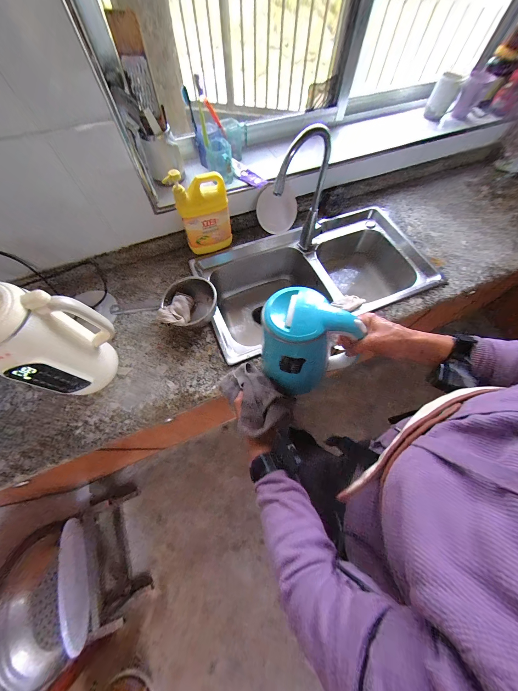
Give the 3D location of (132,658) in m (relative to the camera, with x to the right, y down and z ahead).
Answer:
(-0.519, 1.287, 0.930)

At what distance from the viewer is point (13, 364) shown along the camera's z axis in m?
0.378

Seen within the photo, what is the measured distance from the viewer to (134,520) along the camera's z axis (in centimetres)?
112.3

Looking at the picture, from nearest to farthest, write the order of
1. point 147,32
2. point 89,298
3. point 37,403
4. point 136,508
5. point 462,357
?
1. point 462,357
2. point 37,403
3. point 89,298
4. point 136,508
5. point 147,32

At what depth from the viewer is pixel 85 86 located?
466mm

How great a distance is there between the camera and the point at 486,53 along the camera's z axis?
990mm

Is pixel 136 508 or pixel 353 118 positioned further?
pixel 136 508

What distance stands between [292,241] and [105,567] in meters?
1.626

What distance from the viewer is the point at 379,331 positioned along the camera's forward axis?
376 mm

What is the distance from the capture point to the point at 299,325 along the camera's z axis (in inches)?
14.84

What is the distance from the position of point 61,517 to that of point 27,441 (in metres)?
0.710

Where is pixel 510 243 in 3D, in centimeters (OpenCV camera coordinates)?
(97.6, -39.7, 87.8)

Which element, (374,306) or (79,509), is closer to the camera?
(374,306)

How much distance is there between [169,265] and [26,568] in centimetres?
102.9

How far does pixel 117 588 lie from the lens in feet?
3.300

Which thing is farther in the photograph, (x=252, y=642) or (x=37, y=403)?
(x=252, y=642)

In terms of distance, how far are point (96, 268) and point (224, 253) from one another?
41.8 centimetres

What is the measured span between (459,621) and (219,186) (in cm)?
82.5

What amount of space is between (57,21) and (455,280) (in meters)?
1.152

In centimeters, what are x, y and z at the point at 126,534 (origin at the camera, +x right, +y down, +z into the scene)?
(-64.6, 92.0, 110.1)

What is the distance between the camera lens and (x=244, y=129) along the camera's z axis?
0.765m

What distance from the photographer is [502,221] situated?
0.940 metres

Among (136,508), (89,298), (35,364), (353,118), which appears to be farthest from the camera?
(136,508)
